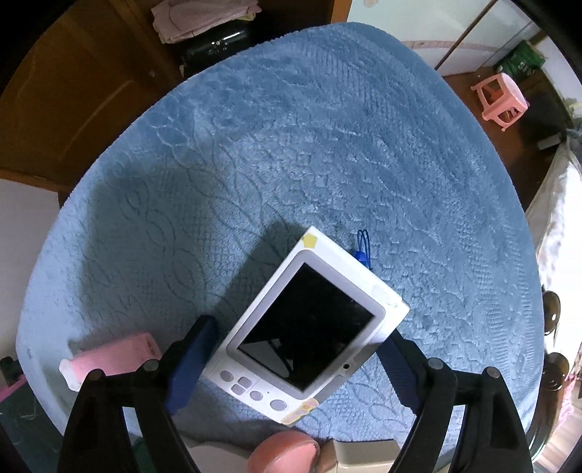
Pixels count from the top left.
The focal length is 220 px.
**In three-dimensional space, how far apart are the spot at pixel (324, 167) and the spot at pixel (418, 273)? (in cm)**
Roughly 7 centimetres in a straight line.

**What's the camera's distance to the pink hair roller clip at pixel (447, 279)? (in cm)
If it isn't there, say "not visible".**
not visible

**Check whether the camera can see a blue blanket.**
yes

